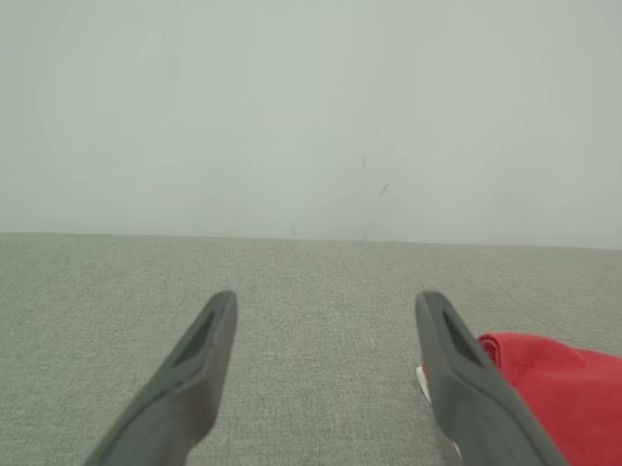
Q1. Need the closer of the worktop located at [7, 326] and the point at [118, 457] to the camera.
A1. The point at [118, 457] is closest.

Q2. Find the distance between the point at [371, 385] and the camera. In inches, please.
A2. I'd estimate 9.9 inches.

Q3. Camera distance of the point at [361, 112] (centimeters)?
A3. The point at [361, 112] sits about 56.4 centimeters away.

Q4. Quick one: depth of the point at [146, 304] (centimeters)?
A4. 31.5 centimeters, roughly.

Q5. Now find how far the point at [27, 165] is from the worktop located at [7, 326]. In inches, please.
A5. My estimate is 12.9 inches.

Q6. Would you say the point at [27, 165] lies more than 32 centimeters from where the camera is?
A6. Yes.

